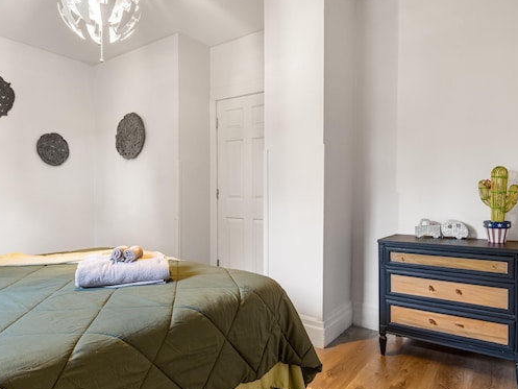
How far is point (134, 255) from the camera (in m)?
1.634
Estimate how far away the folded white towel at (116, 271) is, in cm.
151.0
